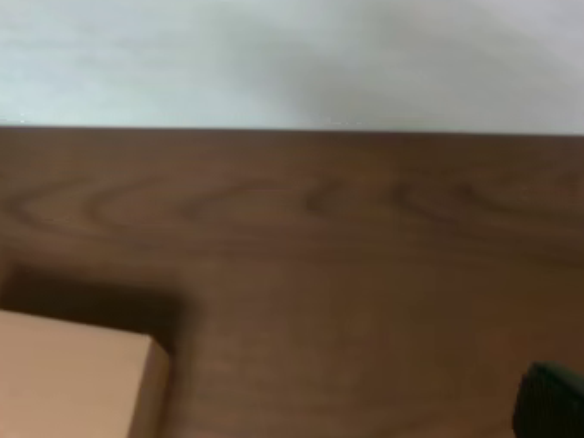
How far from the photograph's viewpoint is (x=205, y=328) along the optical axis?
550 mm

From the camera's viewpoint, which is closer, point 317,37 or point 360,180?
point 317,37

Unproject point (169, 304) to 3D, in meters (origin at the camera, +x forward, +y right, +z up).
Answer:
(0.559, -0.124, -0.086)

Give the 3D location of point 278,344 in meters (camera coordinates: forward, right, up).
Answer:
(0.545, -0.014, -0.120)

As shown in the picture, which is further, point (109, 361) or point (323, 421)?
point (323, 421)

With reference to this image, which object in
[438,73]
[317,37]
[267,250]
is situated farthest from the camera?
[267,250]

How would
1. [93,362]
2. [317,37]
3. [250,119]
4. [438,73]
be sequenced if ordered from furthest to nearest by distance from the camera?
[250,119] > [438,73] > [317,37] > [93,362]

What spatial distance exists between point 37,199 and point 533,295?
0.532 meters

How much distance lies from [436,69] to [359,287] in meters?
0.225

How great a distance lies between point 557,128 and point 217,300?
16.35 inches

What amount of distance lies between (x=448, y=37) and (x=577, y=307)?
0.291 metres

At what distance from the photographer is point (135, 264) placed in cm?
57.6

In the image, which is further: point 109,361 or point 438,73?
point 438,73

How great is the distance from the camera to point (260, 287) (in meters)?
0.569

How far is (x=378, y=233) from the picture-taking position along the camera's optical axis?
1.956 ft

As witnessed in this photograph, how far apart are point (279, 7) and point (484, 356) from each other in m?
0.371

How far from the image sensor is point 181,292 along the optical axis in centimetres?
56.4

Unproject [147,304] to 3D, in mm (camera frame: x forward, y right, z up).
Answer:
(558, -147, -86)

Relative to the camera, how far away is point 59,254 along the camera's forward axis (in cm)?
57.8

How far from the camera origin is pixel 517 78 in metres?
0.556

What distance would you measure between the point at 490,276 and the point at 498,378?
9.9 cm

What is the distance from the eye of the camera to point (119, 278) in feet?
1.866

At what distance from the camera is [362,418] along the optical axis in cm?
52.0
